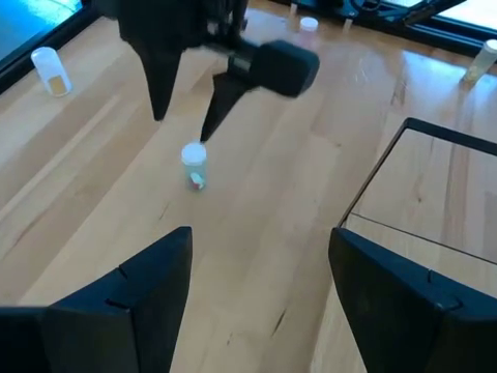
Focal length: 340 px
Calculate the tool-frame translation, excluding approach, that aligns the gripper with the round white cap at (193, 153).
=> Left 5.1 cm, down 3.2 cm.
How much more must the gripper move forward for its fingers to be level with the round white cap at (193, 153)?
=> 25.8 cm.
